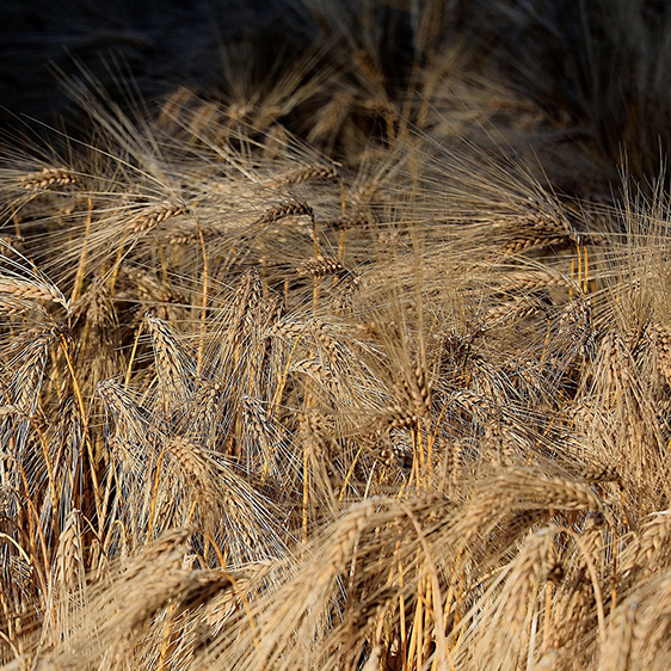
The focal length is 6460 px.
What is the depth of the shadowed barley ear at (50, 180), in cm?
491.2
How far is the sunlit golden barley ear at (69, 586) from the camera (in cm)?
467.2
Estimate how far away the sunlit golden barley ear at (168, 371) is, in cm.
479.3
